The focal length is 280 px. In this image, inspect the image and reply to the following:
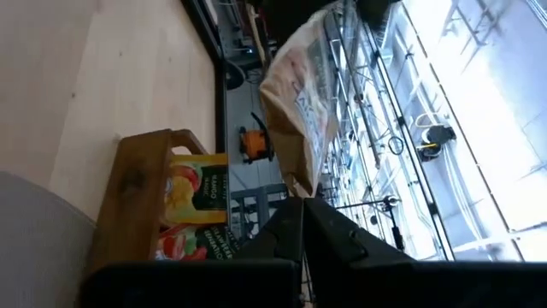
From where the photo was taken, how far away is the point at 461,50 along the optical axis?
8.963ft

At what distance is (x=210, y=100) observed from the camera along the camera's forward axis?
45.0 centimetres

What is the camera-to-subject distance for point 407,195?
334.7 centimetres

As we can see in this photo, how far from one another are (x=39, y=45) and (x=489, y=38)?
3.235 metres

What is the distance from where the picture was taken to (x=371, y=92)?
364.1 cm

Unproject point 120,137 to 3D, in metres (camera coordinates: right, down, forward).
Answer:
(-0.126, -0.014, 0.224)

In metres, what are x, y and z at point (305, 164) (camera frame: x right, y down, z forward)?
(0.012, 0.004, 0.109)

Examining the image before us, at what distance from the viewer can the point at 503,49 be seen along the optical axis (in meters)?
2.344

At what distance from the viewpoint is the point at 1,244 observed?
0.131 meters

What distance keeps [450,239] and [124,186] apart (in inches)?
145.70

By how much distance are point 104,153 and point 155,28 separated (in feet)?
0.566

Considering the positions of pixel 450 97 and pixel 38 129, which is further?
pixel 450 97

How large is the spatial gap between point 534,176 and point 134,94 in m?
3.011

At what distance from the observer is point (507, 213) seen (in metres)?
2.489

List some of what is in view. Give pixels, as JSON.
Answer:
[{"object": "sachet", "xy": [294, 181]}]

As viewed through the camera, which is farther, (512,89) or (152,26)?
(512,89)

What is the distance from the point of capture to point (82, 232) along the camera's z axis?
17.5 cm

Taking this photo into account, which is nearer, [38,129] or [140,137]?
[38,129]
